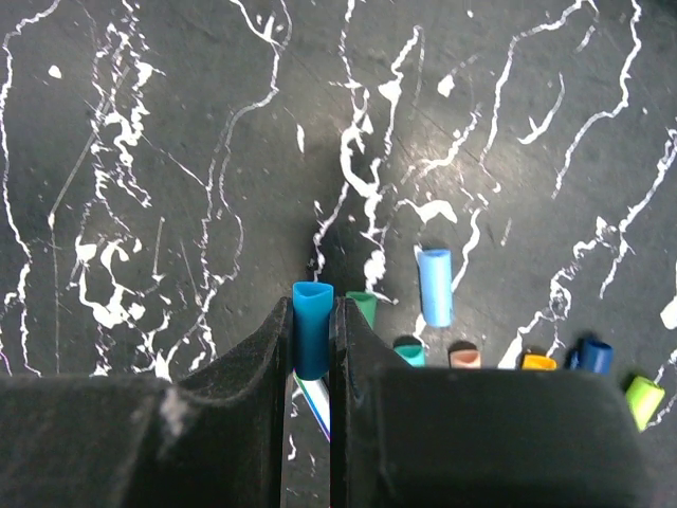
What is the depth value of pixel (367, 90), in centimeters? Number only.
16.0
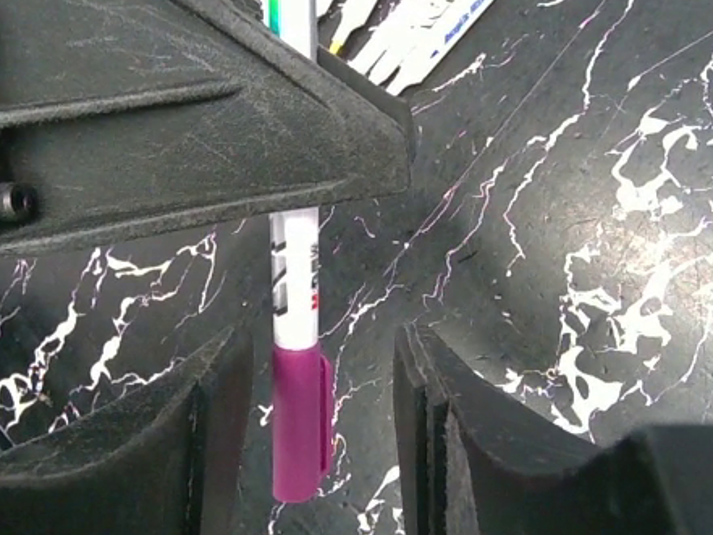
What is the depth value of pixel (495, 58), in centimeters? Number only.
28.2
